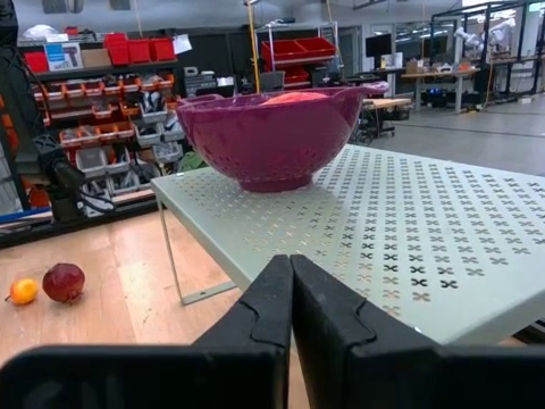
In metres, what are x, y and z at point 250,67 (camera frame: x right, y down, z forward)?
(-0.312, -1.881, 5.055)

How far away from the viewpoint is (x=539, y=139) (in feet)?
13.413

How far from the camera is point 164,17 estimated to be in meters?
4.804

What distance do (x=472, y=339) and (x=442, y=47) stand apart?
610.2 centimetres

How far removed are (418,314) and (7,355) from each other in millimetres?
414

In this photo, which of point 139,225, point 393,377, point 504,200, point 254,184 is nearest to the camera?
point 393,377

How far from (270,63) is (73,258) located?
15.721 ft

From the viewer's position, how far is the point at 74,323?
0.405 m

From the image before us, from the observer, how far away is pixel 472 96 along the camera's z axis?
216.42 inches

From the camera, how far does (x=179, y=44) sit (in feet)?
15.791

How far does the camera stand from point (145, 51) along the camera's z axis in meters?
2.338

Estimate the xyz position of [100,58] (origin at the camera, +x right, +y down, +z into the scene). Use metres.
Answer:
(-1.071, -0.907, 2.223)

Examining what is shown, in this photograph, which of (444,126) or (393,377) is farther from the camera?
(444,126)

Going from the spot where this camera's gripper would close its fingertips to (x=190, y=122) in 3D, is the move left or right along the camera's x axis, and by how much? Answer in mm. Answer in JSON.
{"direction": "left", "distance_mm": 64}

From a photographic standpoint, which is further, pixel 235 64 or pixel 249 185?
pixel 235 64

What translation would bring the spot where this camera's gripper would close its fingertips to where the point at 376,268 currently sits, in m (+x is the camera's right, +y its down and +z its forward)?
(0.043, 0.010, 0.062)

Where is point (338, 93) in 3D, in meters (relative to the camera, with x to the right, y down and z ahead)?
(0.043, -0.073, 0.244)

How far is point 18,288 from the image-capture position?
1.478 ft

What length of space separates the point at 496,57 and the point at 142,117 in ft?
16.454

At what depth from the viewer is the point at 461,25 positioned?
5157mm

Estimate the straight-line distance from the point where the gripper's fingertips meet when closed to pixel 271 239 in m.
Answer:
0.102

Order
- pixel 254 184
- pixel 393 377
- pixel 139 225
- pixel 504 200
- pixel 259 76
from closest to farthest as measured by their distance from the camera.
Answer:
pixel 393 377 → pixel 504 200 → pixel 254 184 → pixel 139 225 → pixel 259 76

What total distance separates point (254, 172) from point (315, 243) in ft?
0.303

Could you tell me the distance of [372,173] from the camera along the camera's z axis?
0.319 m

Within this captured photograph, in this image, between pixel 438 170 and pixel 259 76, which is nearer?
pixel 438 170

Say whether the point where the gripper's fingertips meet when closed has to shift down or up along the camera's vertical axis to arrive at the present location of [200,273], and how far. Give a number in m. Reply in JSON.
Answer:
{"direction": "down", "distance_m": 0.072}

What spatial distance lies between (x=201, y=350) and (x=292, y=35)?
551.7 cm
